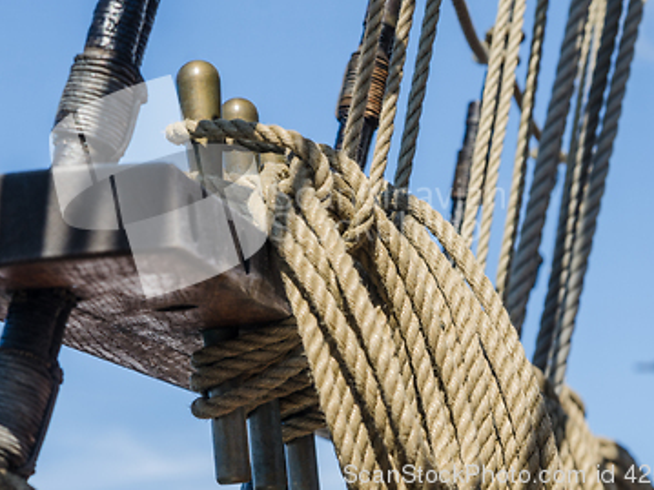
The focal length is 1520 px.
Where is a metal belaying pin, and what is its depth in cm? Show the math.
Pixel: (201, 110)
Opposite edges: (195, 61), (208, 175)
Span in the image = sqrt((208 - 195)**2 + (175 - 61)**2) = 115 px
Physical span ~ 11.6 cm
Depth = focal length * physical span / span in the image = 1520 * 11.6 / 115 = 153.3 cm
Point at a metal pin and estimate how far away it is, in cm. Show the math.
Pixel: (210, 163)
Opposite edges: (195, 61), (232, 483)
Span in the image = sqrt((232 - 195)**2 + (483 - 61)**2) = 424 px
Physical span ~ 41.5 cm
Depth = focal length * physical span / span in the image = 1520 * 41.5 / 424 = 148.8 cm
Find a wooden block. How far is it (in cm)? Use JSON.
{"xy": [90, 263], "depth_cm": 124.2}
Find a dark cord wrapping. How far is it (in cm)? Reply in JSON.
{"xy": [20, 379], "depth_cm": 124.7}
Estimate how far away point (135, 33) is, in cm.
142.2
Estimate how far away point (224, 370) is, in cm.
146.7
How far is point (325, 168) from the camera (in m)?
1.460
